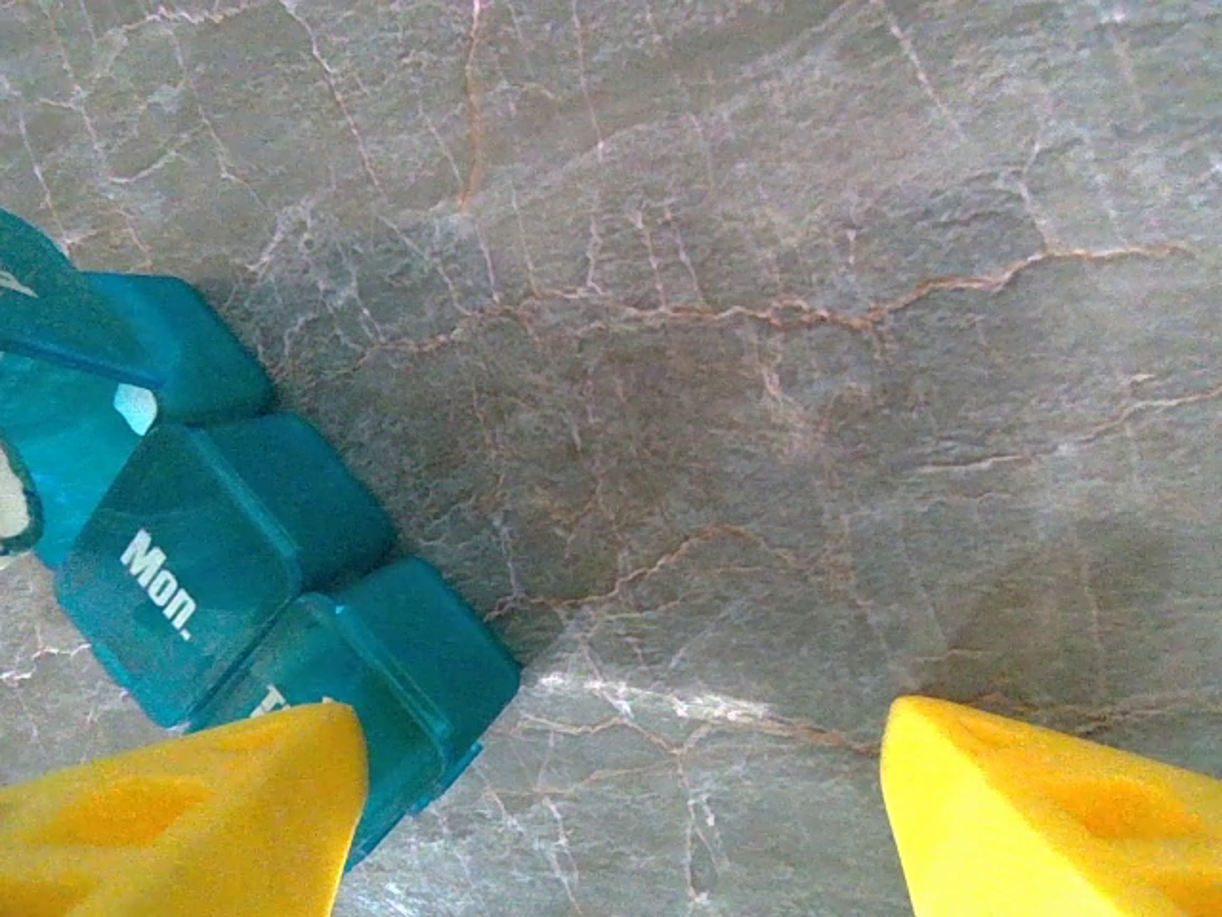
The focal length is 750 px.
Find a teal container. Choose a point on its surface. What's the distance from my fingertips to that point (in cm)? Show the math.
Where the fingertips would meet: pixel (621, 733), depth ≈ 9.3 cm
Teal container: pixel (226, 520), depth ≈ 9.3 cm
Ahead = object depth - fingertip depth = 9.3 - 9.3 = 0.0 cm
Right of the fingertips ≈ -5.0 cm
Down from the fingertips ≈ -2.7 cm
Straight-line distance = √(ahead² + right² + down²) = √(0.0² + (-5.0)² + (-2.7)²) = 5.7 cm
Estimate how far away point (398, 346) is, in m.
0.107
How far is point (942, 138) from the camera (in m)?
0.080
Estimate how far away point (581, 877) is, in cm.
11.4
